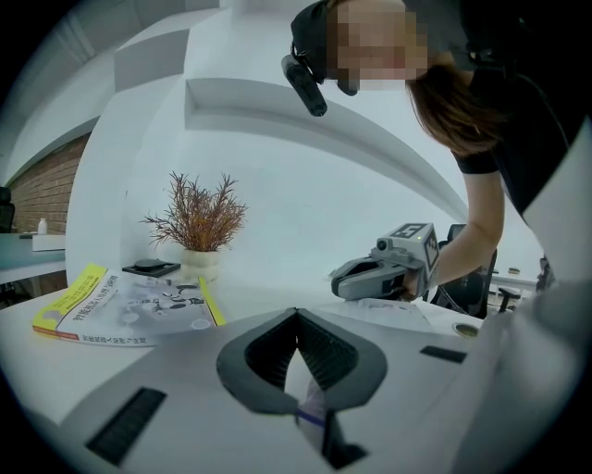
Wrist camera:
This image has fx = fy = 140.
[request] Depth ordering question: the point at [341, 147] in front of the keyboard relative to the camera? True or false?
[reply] I don't see any keyboard in this image.
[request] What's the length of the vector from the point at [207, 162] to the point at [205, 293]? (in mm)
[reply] 523 mm
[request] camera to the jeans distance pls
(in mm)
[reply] I can't tell, because I don't see any jeans.
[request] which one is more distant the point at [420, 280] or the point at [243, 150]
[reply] the point at [243, 150]
